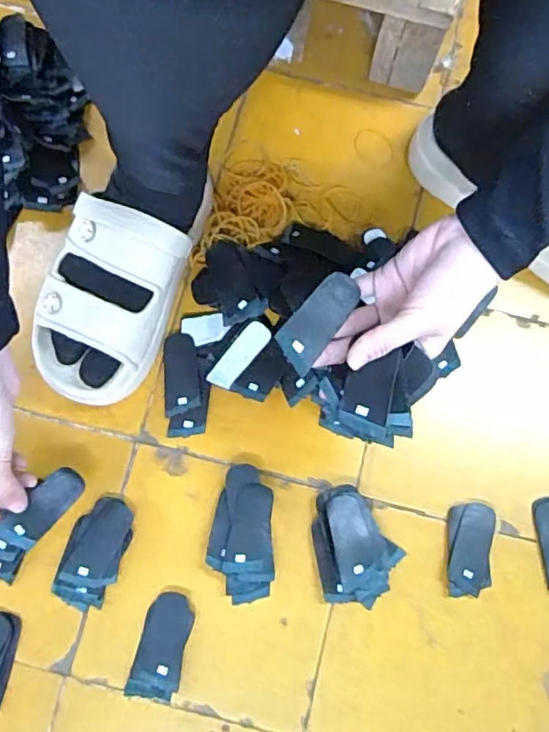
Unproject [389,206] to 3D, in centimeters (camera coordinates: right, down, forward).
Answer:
(11.4, -15.8, 55.8)

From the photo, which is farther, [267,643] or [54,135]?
[54,135]

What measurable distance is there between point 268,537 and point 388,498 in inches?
4.41

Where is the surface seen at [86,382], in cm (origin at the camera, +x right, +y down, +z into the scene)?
(-15.7, 1.4, 47.1)

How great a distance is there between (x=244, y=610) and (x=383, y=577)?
4.73 inches

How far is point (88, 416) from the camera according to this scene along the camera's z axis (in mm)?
513

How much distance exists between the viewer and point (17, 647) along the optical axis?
467 millimetres

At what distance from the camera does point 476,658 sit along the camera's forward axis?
0.46 m

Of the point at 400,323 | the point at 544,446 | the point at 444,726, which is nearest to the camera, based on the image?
the point at 400,323

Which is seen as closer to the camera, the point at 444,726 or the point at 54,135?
the point at 444,726

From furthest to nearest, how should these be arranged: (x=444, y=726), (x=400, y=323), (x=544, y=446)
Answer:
(x=544, y=446)
(x=444, y=726)
(x=400, y=323)

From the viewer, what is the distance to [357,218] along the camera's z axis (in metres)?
0.55

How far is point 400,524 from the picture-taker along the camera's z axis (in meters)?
0.50

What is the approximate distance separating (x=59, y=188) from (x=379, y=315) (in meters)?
0.34

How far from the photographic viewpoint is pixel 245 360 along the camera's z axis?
52.3cm

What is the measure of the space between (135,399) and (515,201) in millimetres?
350

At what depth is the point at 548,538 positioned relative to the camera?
489mm

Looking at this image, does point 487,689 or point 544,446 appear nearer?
point 487,689

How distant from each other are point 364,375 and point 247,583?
0.22 meters

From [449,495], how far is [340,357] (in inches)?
7.72

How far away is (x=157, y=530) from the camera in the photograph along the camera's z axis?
0.49 metres

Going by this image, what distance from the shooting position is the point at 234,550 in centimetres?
46.9

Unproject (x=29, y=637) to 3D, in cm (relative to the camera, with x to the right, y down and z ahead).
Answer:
(-20.3, 22.5, 46.9)
